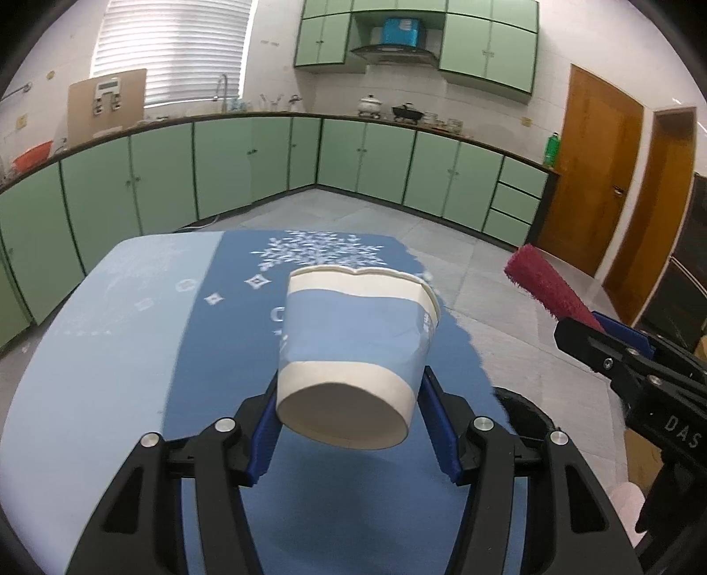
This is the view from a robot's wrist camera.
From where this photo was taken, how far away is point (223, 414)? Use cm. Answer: 19.0 centimetres
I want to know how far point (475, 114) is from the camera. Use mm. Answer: 1971 millimetres
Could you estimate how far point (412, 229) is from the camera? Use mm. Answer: 1974 millimetres
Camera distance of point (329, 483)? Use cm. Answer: 15.9 centimetres
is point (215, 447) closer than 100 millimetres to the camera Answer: yes
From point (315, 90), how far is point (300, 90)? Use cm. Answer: 26.2 centimetres
